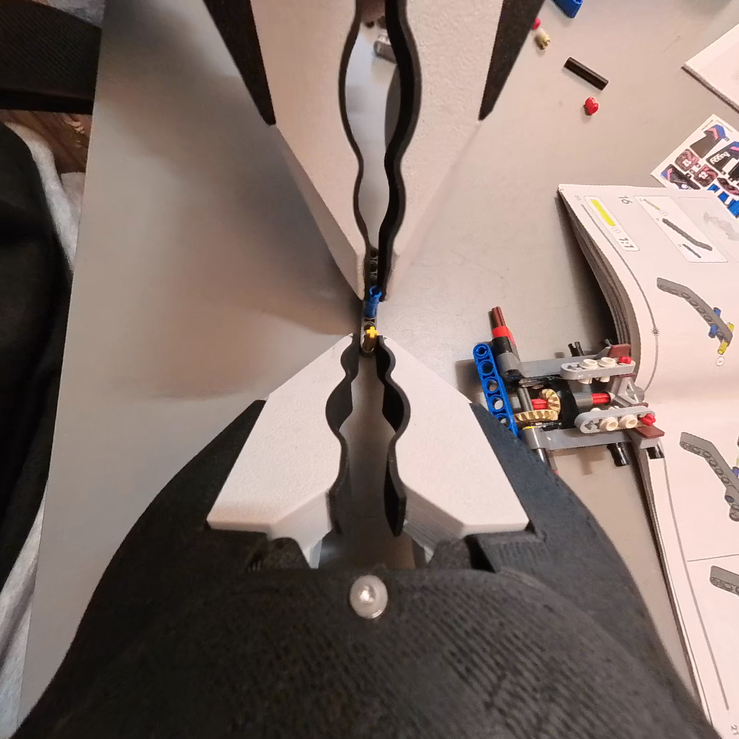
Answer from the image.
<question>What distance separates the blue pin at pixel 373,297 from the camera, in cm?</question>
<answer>Approximately 13.6 centimetres.</answer>
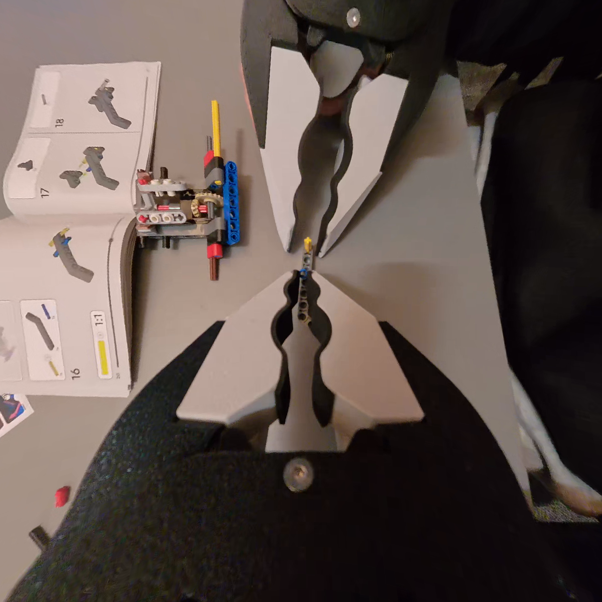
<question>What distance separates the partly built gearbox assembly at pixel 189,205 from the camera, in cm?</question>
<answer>Approximately 17.9 centimetres.</answer>
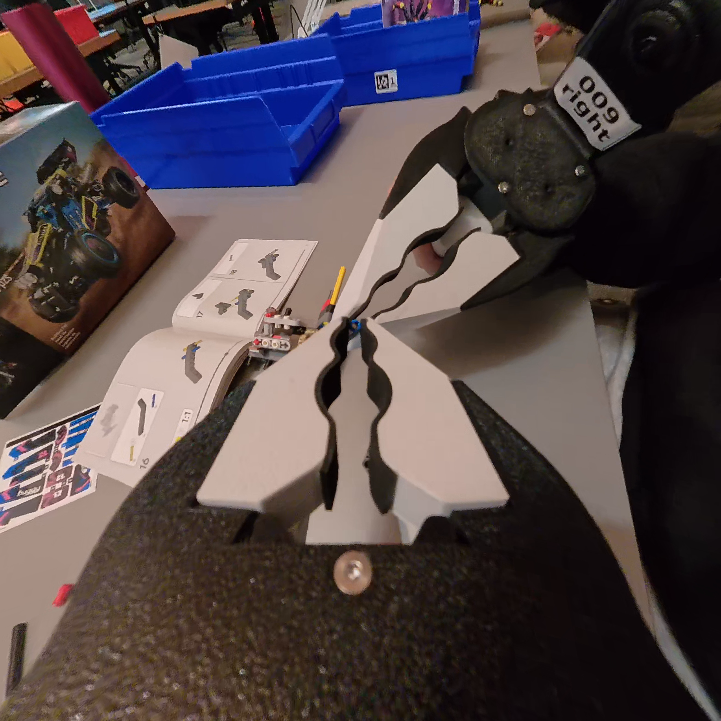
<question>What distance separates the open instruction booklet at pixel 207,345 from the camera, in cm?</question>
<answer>Approximately 25.5 centimetres.</answer>
